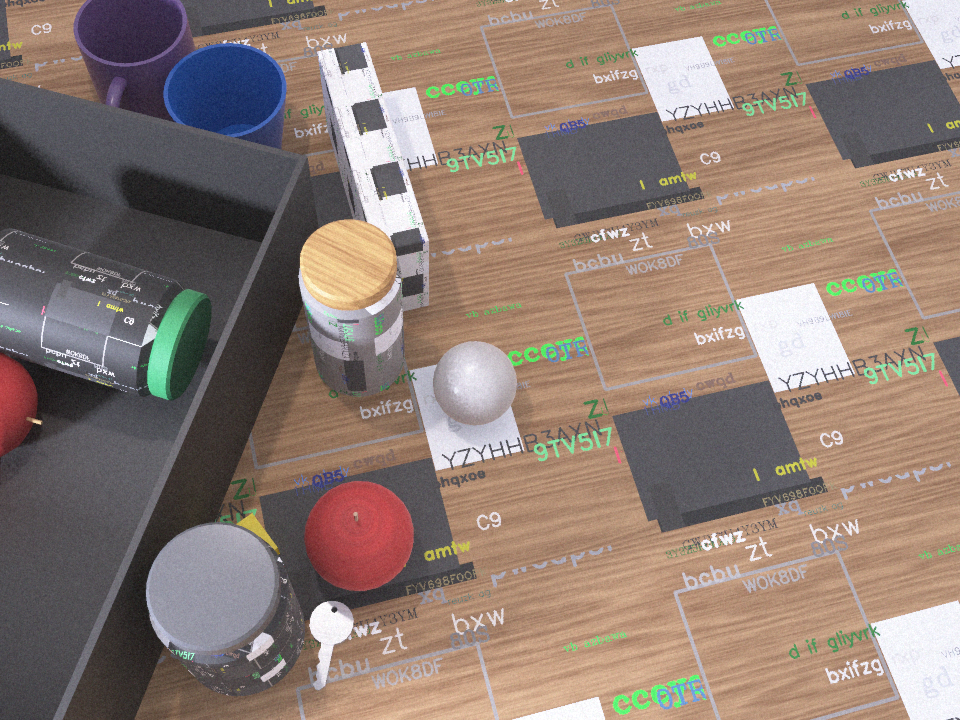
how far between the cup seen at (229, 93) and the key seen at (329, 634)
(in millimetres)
Approx. 414 millimetres
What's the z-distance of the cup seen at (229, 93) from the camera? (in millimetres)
Approx. 853 millimetres
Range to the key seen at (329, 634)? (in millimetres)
Approx. 704 millimetres
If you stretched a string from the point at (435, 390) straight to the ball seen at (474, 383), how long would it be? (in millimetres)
Approx. 33 millimetres
